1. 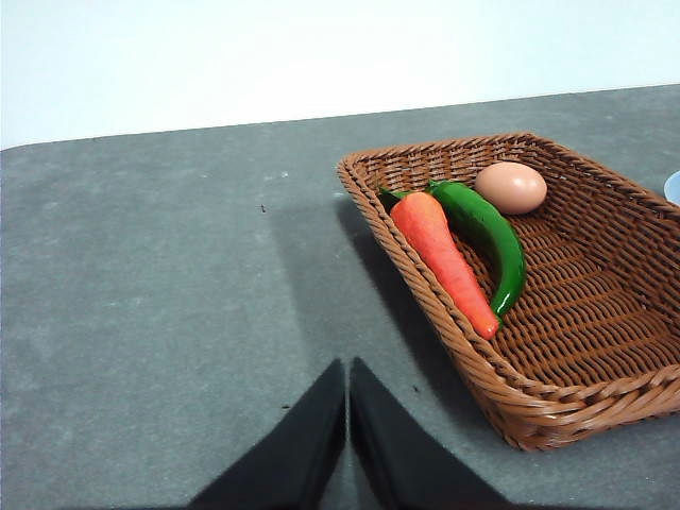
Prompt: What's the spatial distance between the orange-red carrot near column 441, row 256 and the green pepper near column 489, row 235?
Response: 55 mm.

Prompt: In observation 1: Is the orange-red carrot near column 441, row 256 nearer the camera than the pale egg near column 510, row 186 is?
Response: Yep.

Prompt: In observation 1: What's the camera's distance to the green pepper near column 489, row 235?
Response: 350 mm.

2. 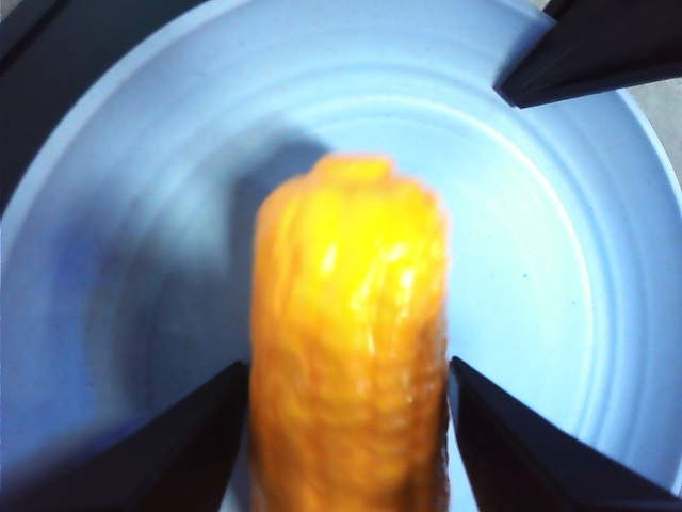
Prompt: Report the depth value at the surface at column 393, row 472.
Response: 104 mm.

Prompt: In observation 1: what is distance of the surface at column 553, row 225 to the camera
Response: 402 mm.

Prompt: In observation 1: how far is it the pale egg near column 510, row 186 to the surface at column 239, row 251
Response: 235 mm.

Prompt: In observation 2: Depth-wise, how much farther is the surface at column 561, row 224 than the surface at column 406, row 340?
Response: 71 mm.

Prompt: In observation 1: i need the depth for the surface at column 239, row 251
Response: 414 mm.

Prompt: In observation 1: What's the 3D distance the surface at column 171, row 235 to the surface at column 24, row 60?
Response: 380 mm.

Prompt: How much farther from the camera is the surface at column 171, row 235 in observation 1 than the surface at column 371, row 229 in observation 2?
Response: 336 mm.

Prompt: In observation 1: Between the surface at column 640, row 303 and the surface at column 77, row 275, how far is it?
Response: 416 mm.

